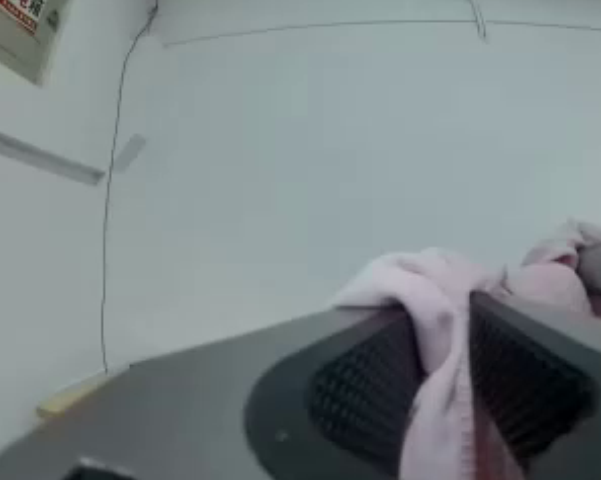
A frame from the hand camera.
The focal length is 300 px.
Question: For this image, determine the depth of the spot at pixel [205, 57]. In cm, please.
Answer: Somewhere near 134.5 cm.

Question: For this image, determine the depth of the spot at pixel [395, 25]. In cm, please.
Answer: Somewhere near 115.5 cm.

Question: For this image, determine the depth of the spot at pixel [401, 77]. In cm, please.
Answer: Somewhere near 115.3 cm.

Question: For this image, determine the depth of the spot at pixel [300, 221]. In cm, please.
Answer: Somewhere near 124.4 cm.

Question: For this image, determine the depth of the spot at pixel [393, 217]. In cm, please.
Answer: Somewhere near 116.5 cm.

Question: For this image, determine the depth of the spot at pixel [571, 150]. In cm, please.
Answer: Somewhere near 97.7 cm.

